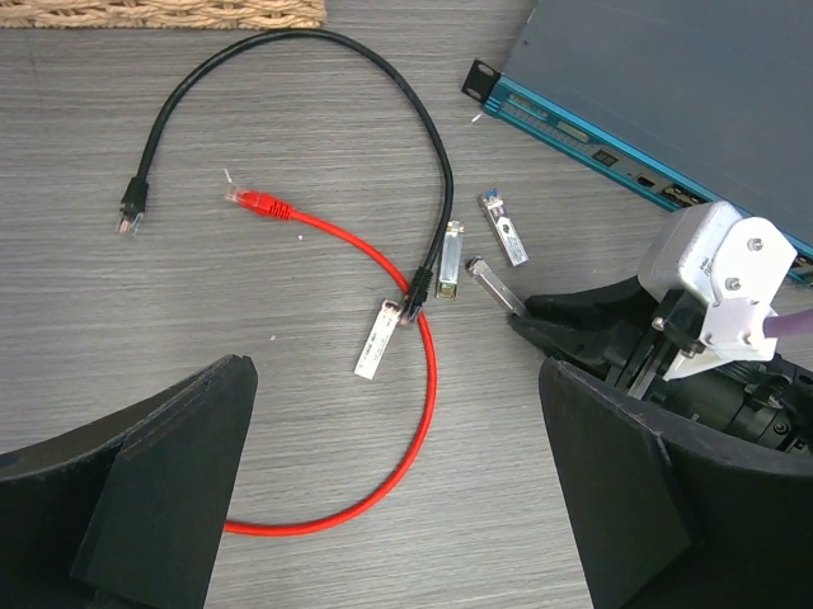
Q: How far is the metal connector at (452, 241) beyond where the jaws currently end, along the gripper axis?
[A] 179 millimetres
[B] 267 millimetres
A: A
Q: Where does the metal connector at (452, 241) sit laterally compared with the fingertips?
[A] left: 37 millimetres
[B] right: 37 millimetres
A: B
